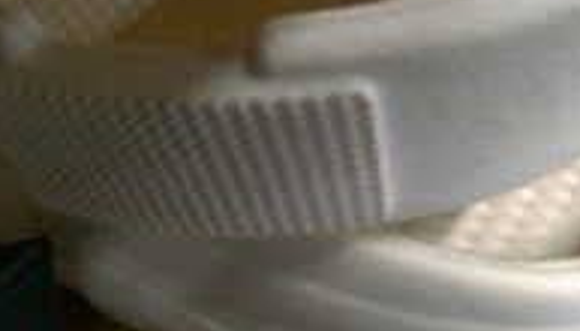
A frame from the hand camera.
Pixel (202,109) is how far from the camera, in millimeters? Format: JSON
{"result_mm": 51}
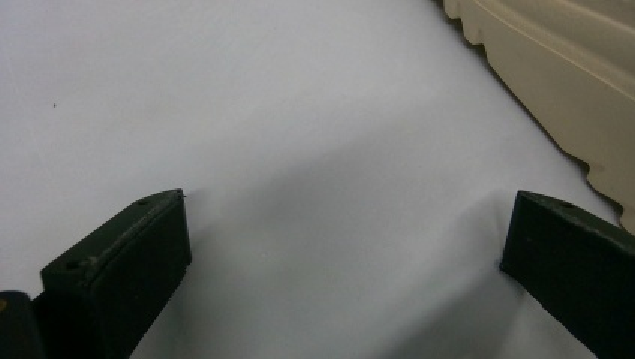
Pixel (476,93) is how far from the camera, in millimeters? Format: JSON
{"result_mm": 140}
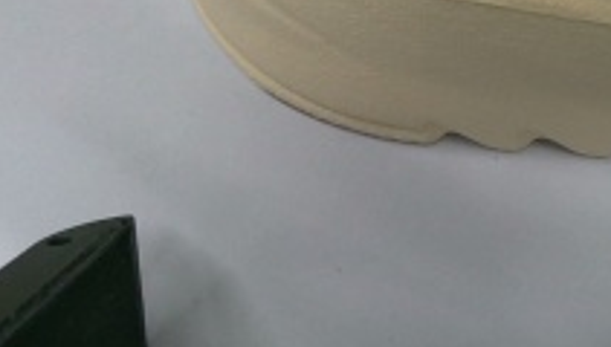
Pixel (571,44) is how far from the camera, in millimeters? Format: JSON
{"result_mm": 88}
